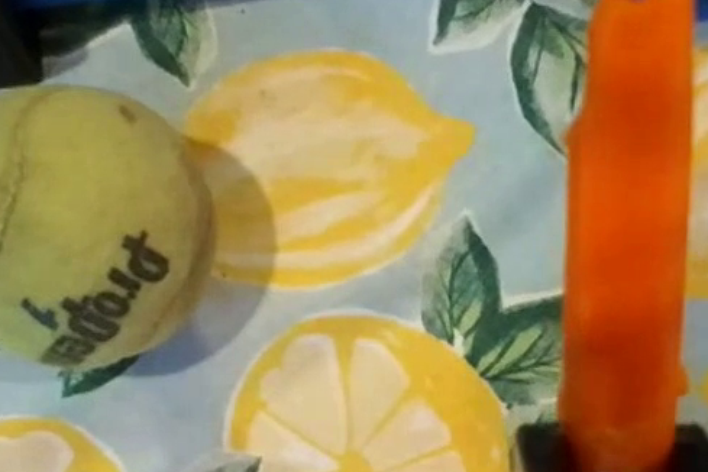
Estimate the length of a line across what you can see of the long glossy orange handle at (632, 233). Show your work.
True size ≈ 1.6 cm
Endpoints: (568, 231), (685, 235)
Apparent size = √((685 - 568)² + (235 - 231)²) = 117 px
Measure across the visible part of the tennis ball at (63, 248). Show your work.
True size ≈ 6.2 cm
Endpoints: (63, 86), (63, 367)
Apparent size = 367 - 86 = 281 px
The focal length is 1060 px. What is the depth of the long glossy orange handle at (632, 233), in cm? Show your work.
Depth = focal length · true size / apparent size = 1060 · 1.6 / 117 = 14.5 cm
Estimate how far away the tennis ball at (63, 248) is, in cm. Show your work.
Depth = focal length · true size / apparent size = 1060 · 6.2 / 281 = 23.4 cm
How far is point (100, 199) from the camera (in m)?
0.225
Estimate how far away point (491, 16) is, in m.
0.296
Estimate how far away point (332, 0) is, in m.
0.299
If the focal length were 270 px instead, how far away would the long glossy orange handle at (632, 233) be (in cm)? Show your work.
Depth = focal length · true size / apparent size = 270 · 1.6 / 117 = 3.7 cm
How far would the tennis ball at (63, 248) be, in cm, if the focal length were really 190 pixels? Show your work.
Depth = focal length · true size / apparent size = 190 · 6.2 / 281 = 4.2 cm
